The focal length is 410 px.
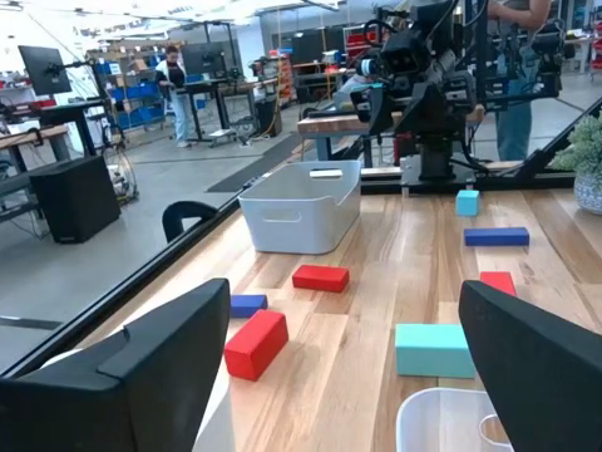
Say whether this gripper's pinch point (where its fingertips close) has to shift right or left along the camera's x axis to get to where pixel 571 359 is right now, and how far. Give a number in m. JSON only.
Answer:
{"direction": "right", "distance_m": 0.032}

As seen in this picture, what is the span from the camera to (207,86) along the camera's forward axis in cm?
489.4

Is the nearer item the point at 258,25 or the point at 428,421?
the point at 428,421

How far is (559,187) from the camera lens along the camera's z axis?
653 mm

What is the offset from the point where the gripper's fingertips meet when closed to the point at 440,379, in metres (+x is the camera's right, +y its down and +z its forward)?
(0.097, 0.102, 0.207)

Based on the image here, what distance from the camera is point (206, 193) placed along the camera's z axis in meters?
3.866

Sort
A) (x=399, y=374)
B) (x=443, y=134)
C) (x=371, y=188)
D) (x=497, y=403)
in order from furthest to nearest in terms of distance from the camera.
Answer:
(x=371, y=188) > (x=443, y=134) > (x=399, y=374) > (x=497, y=403)

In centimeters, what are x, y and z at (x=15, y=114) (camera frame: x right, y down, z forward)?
(-239.1, -93.2, 347.6)

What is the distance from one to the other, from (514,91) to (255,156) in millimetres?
4448

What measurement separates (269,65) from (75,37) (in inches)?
80.84

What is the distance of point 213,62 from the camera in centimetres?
481.6

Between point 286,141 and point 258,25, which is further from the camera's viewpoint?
point 286,141

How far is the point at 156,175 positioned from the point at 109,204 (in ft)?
4.400

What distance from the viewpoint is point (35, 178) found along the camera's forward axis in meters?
3.073

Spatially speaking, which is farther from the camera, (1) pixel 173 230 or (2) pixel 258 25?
(2) pixel 258 25

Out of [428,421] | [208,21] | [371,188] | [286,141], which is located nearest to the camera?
[428,421]

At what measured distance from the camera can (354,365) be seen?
34.6 cm

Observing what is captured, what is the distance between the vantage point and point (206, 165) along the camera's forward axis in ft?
16.133

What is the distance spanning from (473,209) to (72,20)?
16.422ft

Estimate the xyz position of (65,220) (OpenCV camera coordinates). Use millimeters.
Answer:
(-1806, -43, 3177)

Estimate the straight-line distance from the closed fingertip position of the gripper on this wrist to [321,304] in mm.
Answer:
339

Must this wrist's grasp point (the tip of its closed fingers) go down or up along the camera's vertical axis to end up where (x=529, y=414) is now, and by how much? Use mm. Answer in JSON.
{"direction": "down", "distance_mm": 18}

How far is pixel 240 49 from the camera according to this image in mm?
4834

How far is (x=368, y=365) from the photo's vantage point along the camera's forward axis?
13.51 inches

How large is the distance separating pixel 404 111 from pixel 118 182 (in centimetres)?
397.2

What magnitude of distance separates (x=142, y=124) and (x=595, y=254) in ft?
17.374

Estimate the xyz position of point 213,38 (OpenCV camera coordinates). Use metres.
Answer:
(-1.013, -2.190, 4.783)
